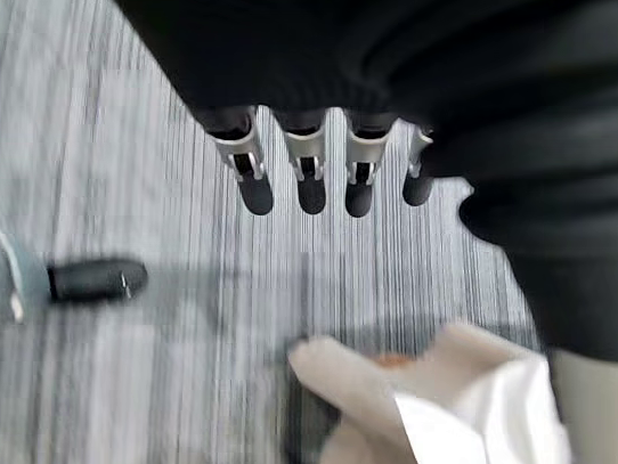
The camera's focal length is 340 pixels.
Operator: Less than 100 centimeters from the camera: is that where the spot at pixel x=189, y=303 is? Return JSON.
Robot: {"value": true}
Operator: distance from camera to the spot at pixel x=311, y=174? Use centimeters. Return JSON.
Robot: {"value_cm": 16.3}
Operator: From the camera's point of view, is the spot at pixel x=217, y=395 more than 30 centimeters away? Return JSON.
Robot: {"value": true}
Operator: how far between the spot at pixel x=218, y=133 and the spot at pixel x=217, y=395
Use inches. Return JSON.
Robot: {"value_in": 21.5}
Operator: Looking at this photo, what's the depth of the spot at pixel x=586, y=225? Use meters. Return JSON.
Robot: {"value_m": 0.056}
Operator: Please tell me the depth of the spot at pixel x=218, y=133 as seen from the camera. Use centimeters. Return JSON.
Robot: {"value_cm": 12.1}
